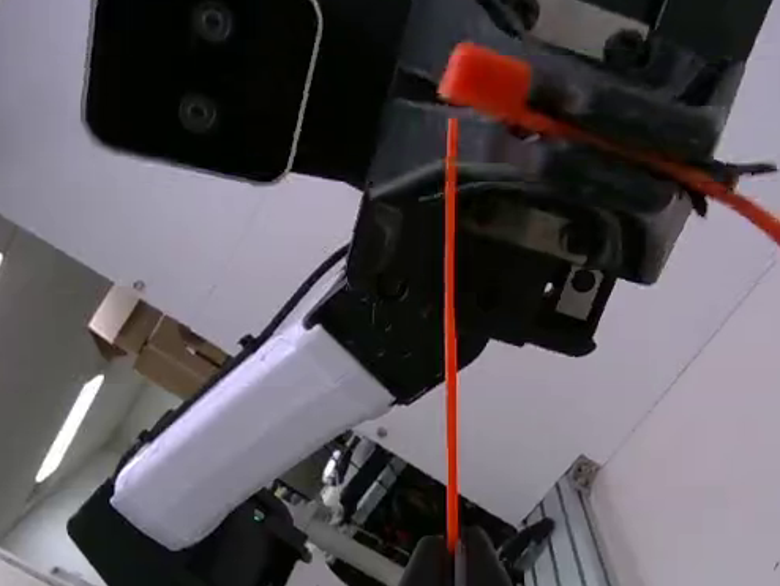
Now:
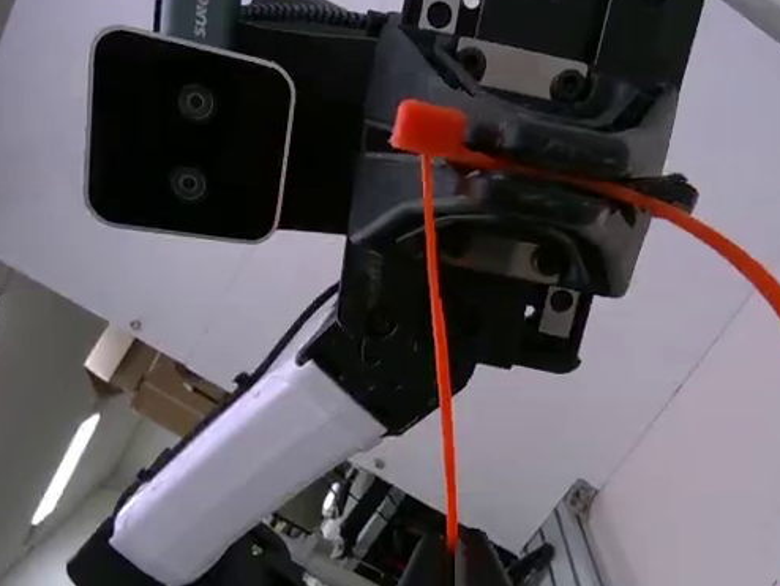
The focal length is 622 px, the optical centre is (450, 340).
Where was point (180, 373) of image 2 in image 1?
[184, 336]
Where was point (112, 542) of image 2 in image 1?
[113, 502]
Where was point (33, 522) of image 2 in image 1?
[37, 479]
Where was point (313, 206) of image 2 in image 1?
[331, 151]
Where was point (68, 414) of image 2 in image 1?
[72, 374]
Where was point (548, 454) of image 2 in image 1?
[552, 429]
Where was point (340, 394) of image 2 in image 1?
[349, 359]
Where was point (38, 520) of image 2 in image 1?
[42, 478]
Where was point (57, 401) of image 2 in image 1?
[61, 362]
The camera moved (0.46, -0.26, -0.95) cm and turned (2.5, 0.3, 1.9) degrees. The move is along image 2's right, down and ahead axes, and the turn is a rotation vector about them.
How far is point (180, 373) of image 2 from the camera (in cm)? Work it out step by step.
In image 1: (184, 336)
Lens distortion: small
Corrected for the turn = (184, 336) rotated by (-2.5, -0.3, -1.9) degrees = (180, 372)
Shift in y = 372 - 373 = -1 px, too small to triangulate
Estimated depth ~ 281.0 cm
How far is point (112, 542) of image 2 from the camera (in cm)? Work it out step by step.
In image 1: (113, 502)
Lens distortion: small
Corrected for the turn = (113, 502) rotated by (-2.5, -0.3, -1.9) degrees = (111, 543)
Shift in x = 111 - 112 = -1 px, too small to triangulate
Estimated depth ~ 32.8 cm
